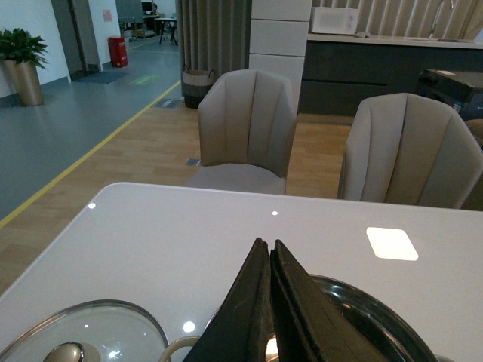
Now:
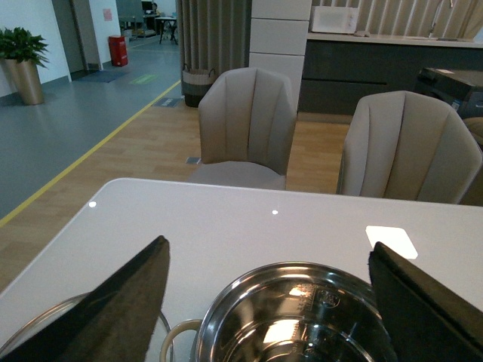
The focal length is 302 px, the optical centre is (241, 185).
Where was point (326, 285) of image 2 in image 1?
[330, 298]
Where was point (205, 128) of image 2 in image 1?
[205, 130]
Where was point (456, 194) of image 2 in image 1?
[458, 199]
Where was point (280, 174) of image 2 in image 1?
[280, 177]
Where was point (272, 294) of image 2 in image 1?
hidden
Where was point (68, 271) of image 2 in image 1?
[63, 279]
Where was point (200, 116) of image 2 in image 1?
[199, 118]
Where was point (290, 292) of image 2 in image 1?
hidden
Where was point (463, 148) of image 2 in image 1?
[465, 151]
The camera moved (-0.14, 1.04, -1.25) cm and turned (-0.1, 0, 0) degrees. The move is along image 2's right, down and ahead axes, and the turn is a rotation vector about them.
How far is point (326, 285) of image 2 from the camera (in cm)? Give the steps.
In image 1: (330, 298)
Lens distortion: small
With the camera's turn undone = (330, 298) rotated by (0.1, 0, 0) degrees = (330, 297)
Shift in y = 297 - 285 = 12 px
Pixels from centre = 297 - 185 = 112 px
Depth = (focal length * move down - pixels from centre * move ahead) / shift = (302 * 1.04 - 112 * (-1.25)) / 12 = (314.08 - (-140)) / 12 = 454.08 / 12 = 37.8 cm
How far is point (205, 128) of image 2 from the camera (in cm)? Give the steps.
In image 1: (205, 130)
Lens distortion: small
With the camera's turn undone = (205, 130) rotated by (0.1, 0, 0) degrees = (205, 129)
Shift in y = 129 - 128 = 1 px, too small to triangulate
Estimated depth: about 142.1 cm
